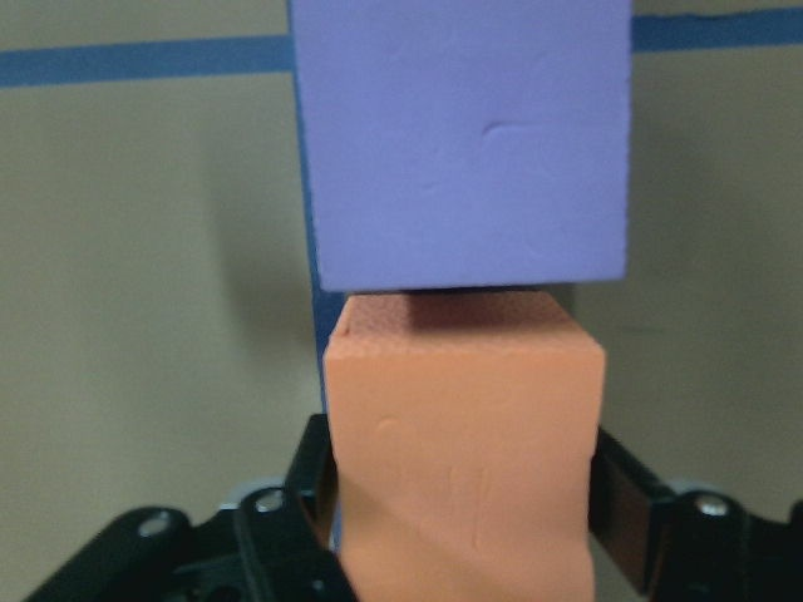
What is the distance that the fingertips are from the purple block at (467, 122)?

Approximately 88 millimeters.

Give me the depth of the orange block at (467, 394).

It's 126 millimeters away.

how much sideways and how much vertical for the gripper to target the orange block at (467, 394)

Shift it 1 millimeter right and 25 millimeters up.

